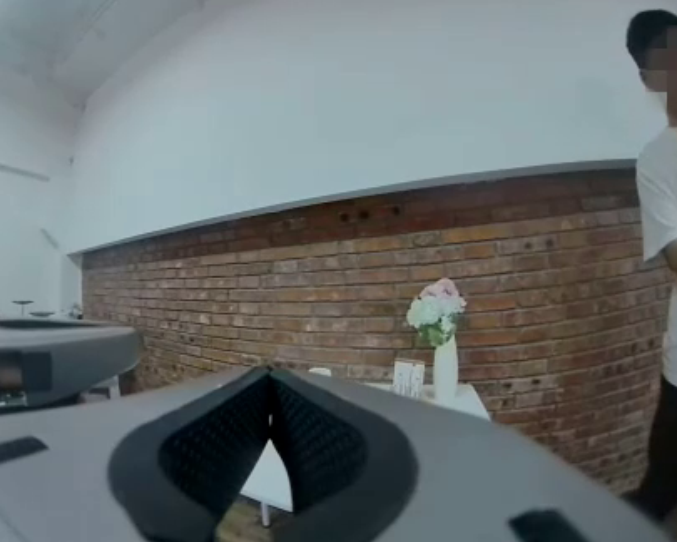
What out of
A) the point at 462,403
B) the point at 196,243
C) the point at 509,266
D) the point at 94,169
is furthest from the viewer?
the point at 94,169

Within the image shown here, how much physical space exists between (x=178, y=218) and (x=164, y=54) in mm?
1330

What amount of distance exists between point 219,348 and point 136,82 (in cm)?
198.5

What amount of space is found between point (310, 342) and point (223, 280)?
0.49 meters

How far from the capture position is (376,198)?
0.93 metres

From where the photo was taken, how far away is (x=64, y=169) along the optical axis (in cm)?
133.6

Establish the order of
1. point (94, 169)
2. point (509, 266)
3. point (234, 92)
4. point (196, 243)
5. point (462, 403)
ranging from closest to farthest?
1. point (462, 403)
2. point (509, 266)
3. point (234, 92)
4. point (196, 243)
5. point (94, 169)

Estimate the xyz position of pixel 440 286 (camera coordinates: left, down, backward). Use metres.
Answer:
(-0.321, 0.052, -0.799)

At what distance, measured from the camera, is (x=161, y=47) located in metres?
1.12

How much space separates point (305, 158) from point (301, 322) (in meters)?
0.62

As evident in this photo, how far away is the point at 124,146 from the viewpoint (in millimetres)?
1147

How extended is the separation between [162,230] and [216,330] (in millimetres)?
567

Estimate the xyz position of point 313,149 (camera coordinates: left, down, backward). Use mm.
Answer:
(77, -432, -840)

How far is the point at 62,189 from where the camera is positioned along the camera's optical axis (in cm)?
133.4

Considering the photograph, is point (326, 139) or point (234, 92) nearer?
point (326, 139)

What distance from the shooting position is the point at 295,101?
2.819ft

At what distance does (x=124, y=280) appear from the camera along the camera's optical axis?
129.0cm

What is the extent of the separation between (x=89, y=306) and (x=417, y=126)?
8.135ft

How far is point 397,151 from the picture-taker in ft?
2.54

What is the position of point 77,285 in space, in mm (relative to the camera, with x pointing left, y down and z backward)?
(2181, 178, -1443)

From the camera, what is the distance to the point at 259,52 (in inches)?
35.72

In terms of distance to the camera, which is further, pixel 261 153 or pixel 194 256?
pixel 194 256

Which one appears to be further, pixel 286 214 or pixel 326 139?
pixel 286 214
